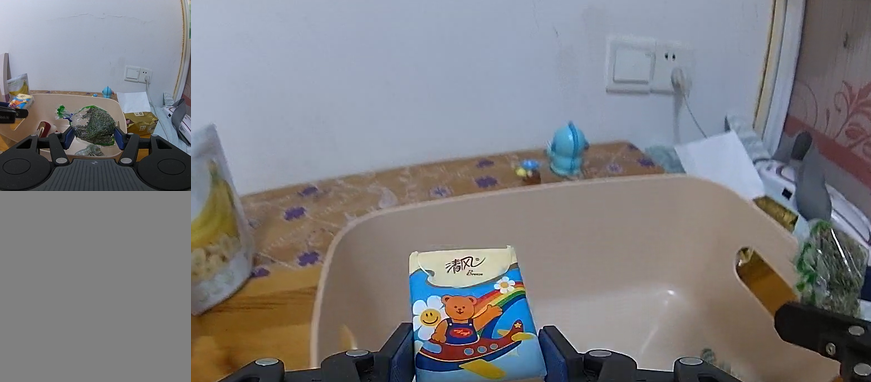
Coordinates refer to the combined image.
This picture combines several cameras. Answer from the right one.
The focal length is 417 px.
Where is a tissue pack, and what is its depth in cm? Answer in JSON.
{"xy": [476, 316], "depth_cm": 14.0}
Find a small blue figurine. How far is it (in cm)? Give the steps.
Location: (569, 150)
Opposite edges: (548, 145), (583, 155)
Apparent size = √((583 − 548)² + (155 − 145)²) = 36 px
True size ≈ 4.9 cm
Depth = focal length × true size ÷ apparent size = 417 × 4.9 ÷ 36 = 56.8 cm
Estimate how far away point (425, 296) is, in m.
0.14
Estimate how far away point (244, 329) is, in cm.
32.9
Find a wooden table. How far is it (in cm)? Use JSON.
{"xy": [214, 344], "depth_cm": 31.2}
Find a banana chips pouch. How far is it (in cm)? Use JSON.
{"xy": [195, 222], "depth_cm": 32.2}
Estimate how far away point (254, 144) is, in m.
0.50
